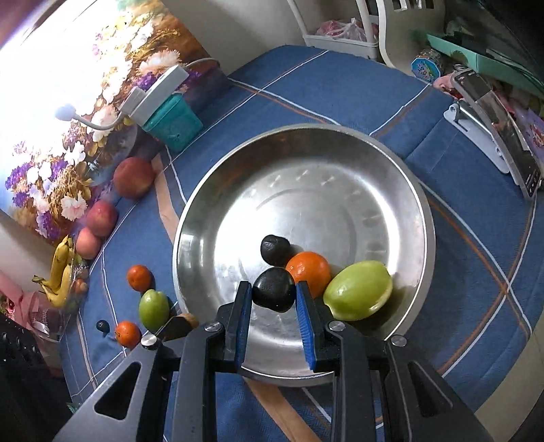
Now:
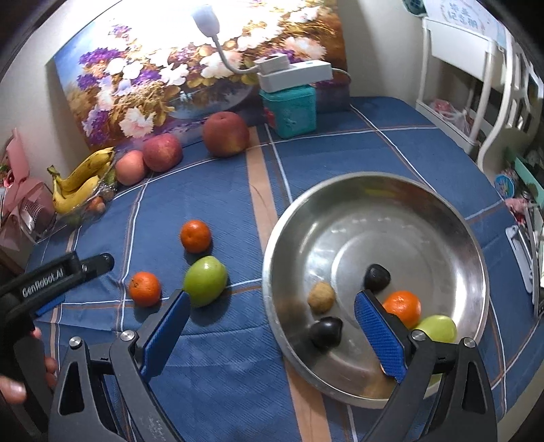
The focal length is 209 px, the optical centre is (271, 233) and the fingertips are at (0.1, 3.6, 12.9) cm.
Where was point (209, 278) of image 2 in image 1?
[149, 309]
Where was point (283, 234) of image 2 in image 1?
[179, 250]
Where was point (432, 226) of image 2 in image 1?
[332, 159]
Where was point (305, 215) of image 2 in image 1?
[195, 221]
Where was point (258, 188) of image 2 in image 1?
[166, 213]
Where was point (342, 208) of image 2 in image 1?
[230, 194]
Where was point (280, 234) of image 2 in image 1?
[177, 252]
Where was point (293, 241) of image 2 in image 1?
[193, 251]
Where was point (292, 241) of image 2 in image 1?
[192, 252]
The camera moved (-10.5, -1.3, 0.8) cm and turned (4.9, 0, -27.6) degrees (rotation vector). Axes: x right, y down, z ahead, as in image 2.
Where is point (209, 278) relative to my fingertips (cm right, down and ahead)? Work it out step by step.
Same point in image 1: (149, 309)
Lens distortion: too large to triangulate
Depth ≈ 18.0 cm
Right of the camera ≈ -5.6 cm
Down from the camera ≈ 4.0 cm
Offset = (right, down, depth) - fingertips = (-5.6, 4.0, 18.0) - (0.1, 3.6, 12.9) = (-5.7, 0.4, 5.1) cm
Would the fingertips close on that exact spot? no
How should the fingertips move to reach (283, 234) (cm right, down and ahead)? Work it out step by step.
Same point in image 1: (179, 250)
Lens distortion: small
With the camera's turn undone = (179, 250) rotated by (-4.9, 0, 27.6) degrees = (177, 223)
Parallax in x = 177 - 283 = -106 px
Pixels from centre = 177 - 271 = -94 px
Depth = (focal length × move right - pixels from centre × move ahead) / parallax = (209 × (-10.5) - (-94) × 0.8) / (-106) = (-2194.5 - (-75.2)) / (-106) = -2119.3 / (-106) = 20.0 cm
Right of the camera = (x - centre x) × depth / focal length = (283 - 271) × 20.0 / 209 = 1.1 cm
Down from the camera = (y - centre y) × depth / focal length = (234 - 233) × 20.0 / 209 = 0.1 cm
Offset = (right, down, depth) - fingertips = (1.1, 0.1, 20.0) - (0.1, 3.6, 12.9) = (1.0, -3.5, 7.1) cm
Would the fingertips close on that exact spot? no
